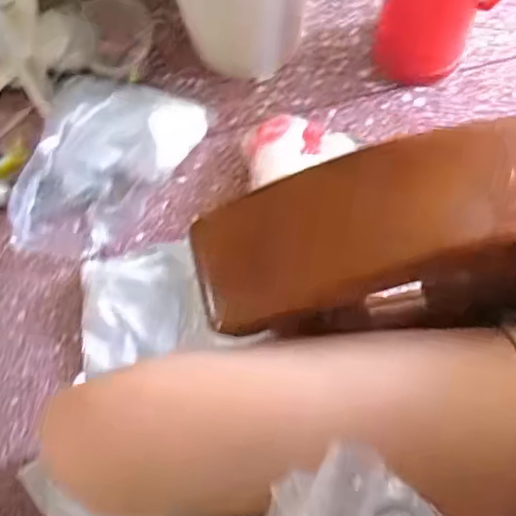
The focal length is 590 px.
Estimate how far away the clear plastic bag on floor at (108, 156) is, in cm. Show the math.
Opposite edges: (143, 84), (67, 259)
True size ≈ 30.9 cm
Size in the image = sqrt((143 - 67)^2 + (259 - 84)^2) = 191 px
Depth = focal length * true size / size in the image = 590 * 30.9 / 191 = 95.5 cm
